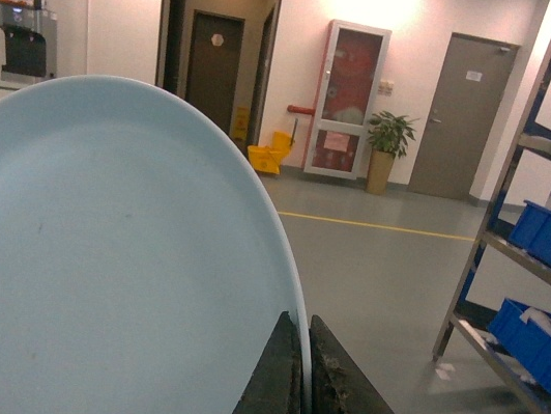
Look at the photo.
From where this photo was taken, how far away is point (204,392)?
4.3 inches
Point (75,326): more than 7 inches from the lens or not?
no
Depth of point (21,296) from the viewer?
5.3 inches
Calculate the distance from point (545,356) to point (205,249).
71.5 inches
